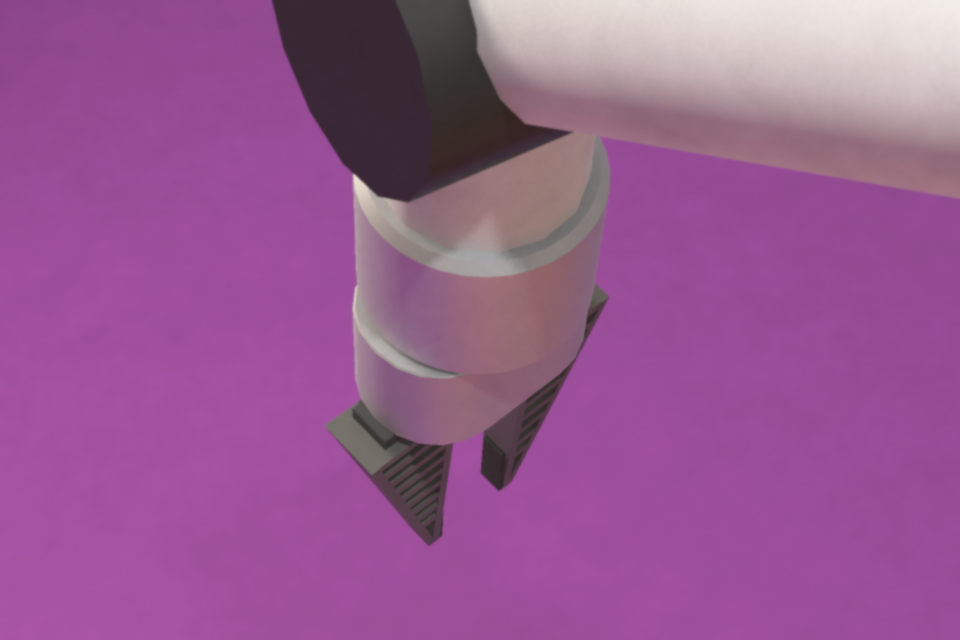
The point at [411, 502] is how far from the camera, in millimeters?
654
What depth does the camera see the point at [493, 432] at, in millimeters?
693
how far is the point at [411, 502] from the point at [342, 190] in real life
(Unit: millimeters)
1500
How far does the point at [868, 129] lie from the point of view of this shot, in millimeters?
343
Between the point at [925, 118] and the point at [395, 80], how far is it, in millimeters?
154
Let me know the depth of the point at [925, 118]. (Unit: millimeters)
328
what's the real distance the point at [801, 434] to the point at [868, 129]
(Unit: millimeters)
1476
Guess how far the point at [395, 80] is from the lens. (Unit: millimeters)
446
